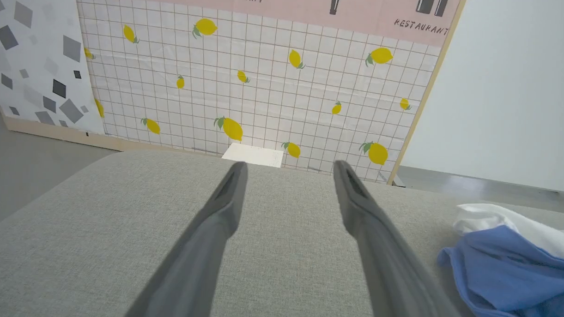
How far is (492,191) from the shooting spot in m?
1.160

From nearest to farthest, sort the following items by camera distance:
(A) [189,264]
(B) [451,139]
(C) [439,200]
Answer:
1. (A) [189,264]
2. (C) [439,200]
3. (B) [451,139]

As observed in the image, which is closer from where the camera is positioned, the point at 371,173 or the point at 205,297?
the point at 205,297

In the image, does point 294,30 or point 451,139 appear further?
point 451,139

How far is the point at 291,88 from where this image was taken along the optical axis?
816 millimetres

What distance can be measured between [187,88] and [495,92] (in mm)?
1286

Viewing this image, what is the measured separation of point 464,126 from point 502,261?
107.2cm

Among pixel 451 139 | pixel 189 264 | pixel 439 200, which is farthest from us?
pixel 451 139

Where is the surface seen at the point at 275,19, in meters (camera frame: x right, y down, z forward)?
(-0.021, -0.452, 0.715)

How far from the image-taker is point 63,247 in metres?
0.225

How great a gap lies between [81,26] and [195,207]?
3.078 feet

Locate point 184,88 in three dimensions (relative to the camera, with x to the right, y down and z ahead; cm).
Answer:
(-37.0, -26.9, 85.0)

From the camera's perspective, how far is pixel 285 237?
265 millimetres

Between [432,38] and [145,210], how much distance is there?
903mm

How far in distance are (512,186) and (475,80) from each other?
2.170 ft

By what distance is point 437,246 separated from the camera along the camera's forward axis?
0.283 metres

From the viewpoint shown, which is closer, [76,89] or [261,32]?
[261,32]

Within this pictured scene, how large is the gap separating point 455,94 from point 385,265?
3.896ft

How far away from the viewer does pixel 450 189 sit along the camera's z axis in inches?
46.47

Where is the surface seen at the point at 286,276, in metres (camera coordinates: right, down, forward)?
(0.004, 0.116, 0.223)

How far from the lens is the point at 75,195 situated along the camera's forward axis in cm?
29.5

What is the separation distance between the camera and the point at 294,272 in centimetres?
22.9

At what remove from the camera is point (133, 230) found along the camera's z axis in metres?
0.252
